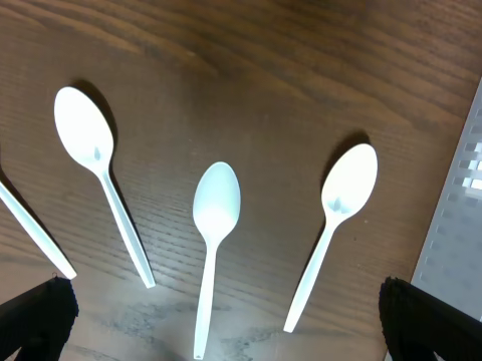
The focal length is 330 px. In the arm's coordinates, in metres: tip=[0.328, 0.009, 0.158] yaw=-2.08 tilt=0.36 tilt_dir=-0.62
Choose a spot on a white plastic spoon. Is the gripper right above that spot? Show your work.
White plastic spoon: pixel (81, 123)
Where the gripper would land: (213, 203)
Error right in the picture ≈ -0.099 m
Error up in the picture ≈ 0.060 m
Picture right, in the arm's axes = (cos(yaw), sin(yaw)) = (cos(-2.08), sin(-2.08)) = (-0.487, -0.873)
Picture up, in the arm's axes = (-sin(yaw), cos(yaw)) = (0.873, -0.487)
Move = error right × picture right + error up × picture up = -0.099 × (-0.487, -0.873) + 0.060 × (0.873, -0.487) = (0.101, 0.057) m
Goal = tip + move = (0.328, 0.009) + (0.101, 0.057) = (0.429, 0.066) m
Length of the move = √(0.101² + 0.057²) = 0.116 m
Lined up (within 0.02 m)? 0.116 ≥ 0.02, so no
